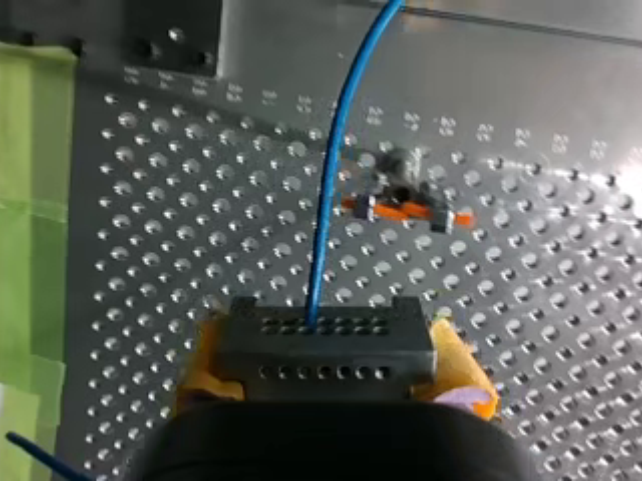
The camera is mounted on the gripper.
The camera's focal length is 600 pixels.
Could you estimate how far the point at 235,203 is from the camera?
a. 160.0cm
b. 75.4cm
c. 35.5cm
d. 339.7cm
c
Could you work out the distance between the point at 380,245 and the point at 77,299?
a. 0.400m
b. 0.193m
b
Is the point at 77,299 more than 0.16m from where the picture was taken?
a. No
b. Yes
b
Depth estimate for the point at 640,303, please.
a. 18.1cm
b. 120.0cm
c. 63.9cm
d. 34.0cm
d
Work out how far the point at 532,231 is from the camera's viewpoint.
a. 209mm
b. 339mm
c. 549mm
b
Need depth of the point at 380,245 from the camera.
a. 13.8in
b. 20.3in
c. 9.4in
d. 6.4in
a
